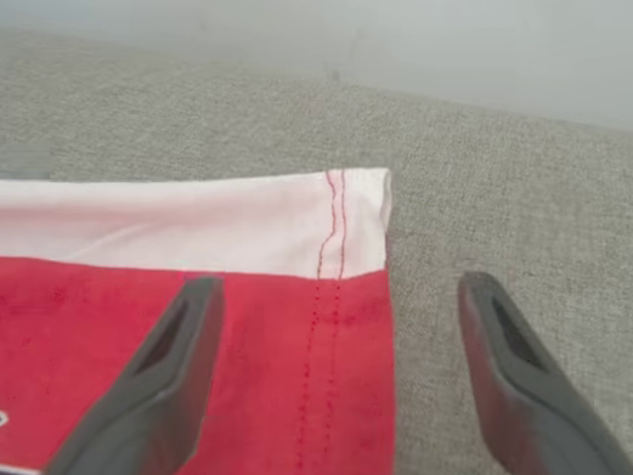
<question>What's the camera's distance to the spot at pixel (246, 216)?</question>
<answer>160 mm</answer>
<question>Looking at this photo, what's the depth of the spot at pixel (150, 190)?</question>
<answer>167 mm</answer>
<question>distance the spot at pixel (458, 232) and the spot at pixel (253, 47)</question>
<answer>280 mm</answer>
